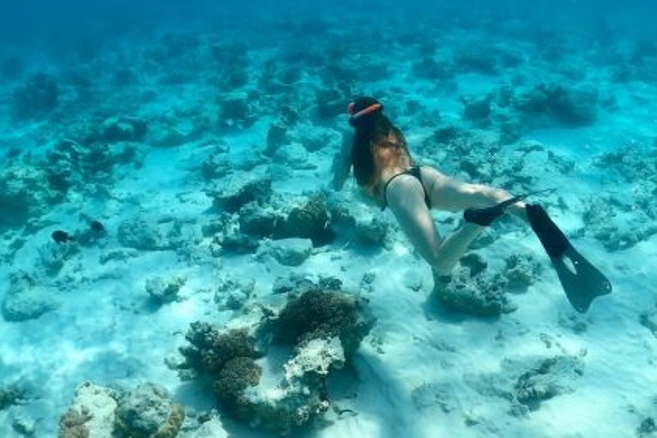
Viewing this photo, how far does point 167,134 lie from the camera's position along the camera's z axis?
1623 cm

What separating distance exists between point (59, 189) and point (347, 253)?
830 centimetres

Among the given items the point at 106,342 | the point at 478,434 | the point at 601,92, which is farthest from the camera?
the point at 601,92

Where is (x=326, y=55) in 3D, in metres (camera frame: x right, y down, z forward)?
(-0.10, -6.85, 23.48)

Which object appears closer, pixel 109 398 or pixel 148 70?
pixel 109 398

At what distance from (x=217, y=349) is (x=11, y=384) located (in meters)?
3.45

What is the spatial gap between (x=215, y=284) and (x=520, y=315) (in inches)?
188

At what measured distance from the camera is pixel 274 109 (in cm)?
1782

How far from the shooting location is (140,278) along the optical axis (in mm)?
10042

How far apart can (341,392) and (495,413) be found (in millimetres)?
1828

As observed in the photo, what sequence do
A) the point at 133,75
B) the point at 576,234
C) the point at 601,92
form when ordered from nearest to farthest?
the point at 576,234
the point at 601,92
the point at 133,75

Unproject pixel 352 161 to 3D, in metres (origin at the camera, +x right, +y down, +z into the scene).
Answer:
(0.29, -0.70, 6.82)

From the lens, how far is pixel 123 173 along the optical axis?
48.3 ft

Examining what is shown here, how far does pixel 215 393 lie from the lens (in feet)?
21.3

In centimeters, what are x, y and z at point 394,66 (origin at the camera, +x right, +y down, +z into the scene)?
(266, -614, 2252)

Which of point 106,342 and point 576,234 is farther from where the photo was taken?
point 576,234

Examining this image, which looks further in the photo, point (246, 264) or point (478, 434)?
point (246, 264)

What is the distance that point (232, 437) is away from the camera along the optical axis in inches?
247

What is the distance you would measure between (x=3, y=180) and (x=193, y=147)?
4699 millimetres

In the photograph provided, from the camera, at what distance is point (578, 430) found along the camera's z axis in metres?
6.60

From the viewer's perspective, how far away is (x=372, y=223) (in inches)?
374

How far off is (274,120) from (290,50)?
9.79m

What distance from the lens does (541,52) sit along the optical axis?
26017 mm
